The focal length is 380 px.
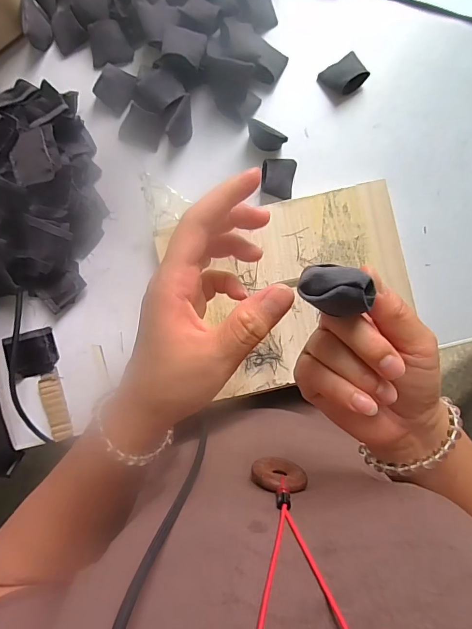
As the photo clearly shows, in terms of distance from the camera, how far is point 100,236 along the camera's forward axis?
414mm

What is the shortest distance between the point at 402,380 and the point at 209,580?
142 mm

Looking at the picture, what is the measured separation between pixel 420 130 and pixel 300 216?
0.556 feet

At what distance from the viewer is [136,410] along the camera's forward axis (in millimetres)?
209

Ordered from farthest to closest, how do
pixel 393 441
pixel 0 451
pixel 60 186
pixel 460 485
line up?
pixel 0 451, pixel 60 186, pixel 460 485, pixel 393 441

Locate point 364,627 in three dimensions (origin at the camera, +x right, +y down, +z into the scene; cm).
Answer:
(5.8, 14.2, 16.8)

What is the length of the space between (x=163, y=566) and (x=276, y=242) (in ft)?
0.982

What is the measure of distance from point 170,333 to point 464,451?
21.6cm

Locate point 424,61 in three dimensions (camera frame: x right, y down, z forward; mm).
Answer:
(208, -279, 417)

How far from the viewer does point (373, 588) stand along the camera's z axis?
180 millimetres

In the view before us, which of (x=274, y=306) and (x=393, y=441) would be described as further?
(x=393, y=441)

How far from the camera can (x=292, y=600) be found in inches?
7.00

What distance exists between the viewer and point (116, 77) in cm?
40.7

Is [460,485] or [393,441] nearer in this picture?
[393,441]

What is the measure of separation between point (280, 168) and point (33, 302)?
0.301 meters

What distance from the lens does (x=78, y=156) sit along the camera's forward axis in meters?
0.403

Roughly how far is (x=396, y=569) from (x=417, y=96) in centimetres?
45.0

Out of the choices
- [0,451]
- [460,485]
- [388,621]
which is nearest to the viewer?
[388,621]

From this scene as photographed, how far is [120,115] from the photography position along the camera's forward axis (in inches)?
16.58

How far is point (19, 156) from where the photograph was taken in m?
0.373

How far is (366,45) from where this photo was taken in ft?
1.381

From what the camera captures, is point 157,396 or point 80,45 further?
point 80,45

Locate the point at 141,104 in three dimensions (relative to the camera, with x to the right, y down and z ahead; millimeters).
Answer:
(-98, -217, 396)
